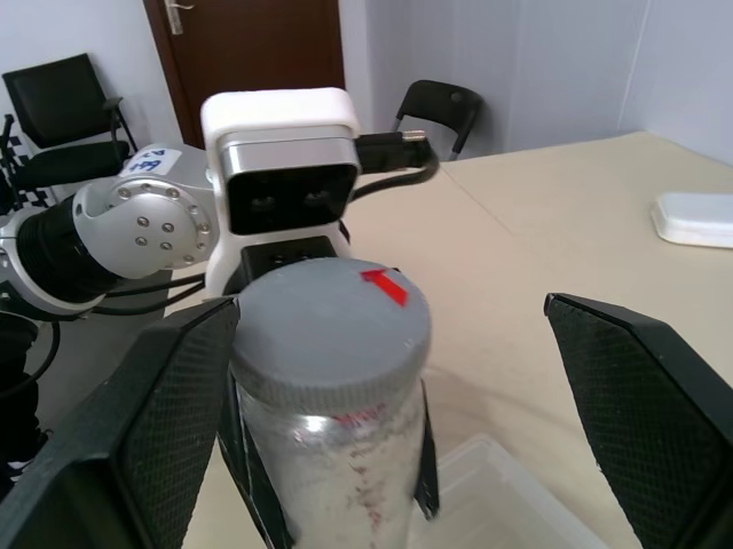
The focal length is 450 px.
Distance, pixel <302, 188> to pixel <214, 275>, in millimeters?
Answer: 69mm
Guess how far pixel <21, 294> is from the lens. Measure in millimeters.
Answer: 245mm
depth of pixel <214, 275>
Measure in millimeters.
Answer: 192mm
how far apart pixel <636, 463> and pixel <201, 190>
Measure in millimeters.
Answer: 212mm
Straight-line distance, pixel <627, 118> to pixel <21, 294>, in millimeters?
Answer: 952mm
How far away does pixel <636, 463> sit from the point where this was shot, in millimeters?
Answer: 71mm
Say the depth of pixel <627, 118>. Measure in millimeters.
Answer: 834mm
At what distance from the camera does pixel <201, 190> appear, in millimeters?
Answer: 227mm
